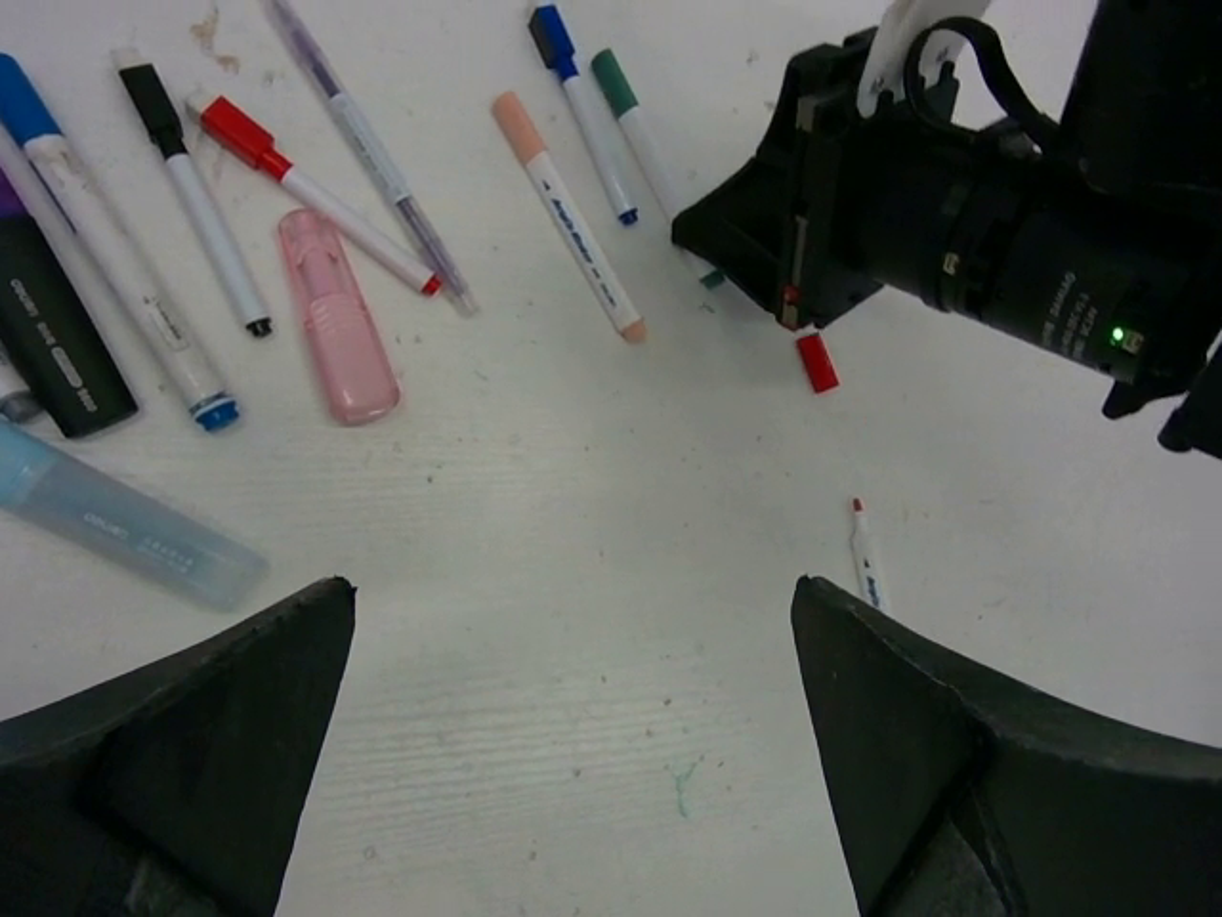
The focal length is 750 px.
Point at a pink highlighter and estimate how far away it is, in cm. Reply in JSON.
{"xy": [337, 316], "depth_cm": 28.6}
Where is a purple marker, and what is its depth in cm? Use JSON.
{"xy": [60, 325], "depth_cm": 24.8}
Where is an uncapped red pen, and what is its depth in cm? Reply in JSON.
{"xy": [863, 551], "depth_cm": 38.7}
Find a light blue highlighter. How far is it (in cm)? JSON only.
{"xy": [115, 535], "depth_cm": 24.7}
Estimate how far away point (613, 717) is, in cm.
32.6
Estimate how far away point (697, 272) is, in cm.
36.8
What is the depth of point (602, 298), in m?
0.343
